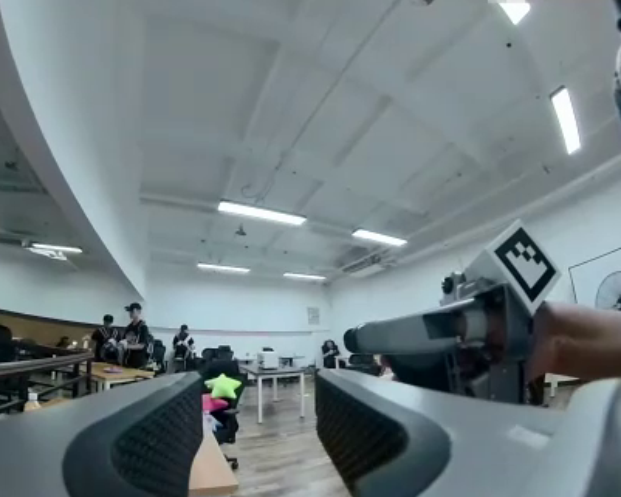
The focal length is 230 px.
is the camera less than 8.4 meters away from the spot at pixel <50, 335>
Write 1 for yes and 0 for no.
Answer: 1
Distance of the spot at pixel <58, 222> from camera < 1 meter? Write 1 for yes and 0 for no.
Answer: 0
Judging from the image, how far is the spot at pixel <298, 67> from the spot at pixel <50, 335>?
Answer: about 7.62 meters
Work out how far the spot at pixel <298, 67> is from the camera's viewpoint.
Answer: about 2.19 meters
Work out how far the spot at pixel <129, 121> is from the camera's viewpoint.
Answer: about 2.04 meters
